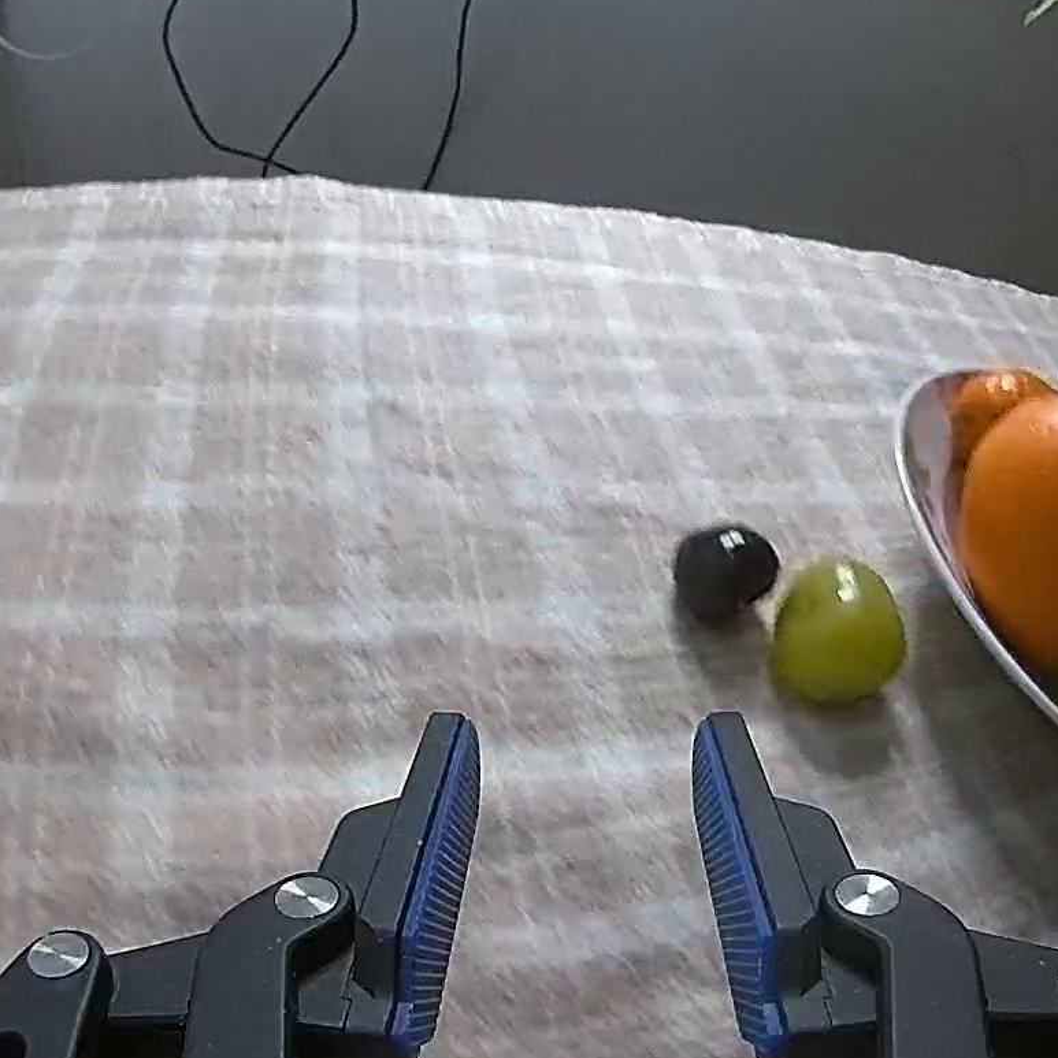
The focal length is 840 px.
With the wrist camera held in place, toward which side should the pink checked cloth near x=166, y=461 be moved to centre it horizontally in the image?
right

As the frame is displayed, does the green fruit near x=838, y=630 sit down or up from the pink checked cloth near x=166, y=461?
down

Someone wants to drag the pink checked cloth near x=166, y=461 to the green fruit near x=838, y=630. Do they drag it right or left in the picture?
right

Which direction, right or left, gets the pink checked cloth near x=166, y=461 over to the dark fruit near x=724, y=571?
right

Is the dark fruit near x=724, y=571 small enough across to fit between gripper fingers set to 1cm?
no

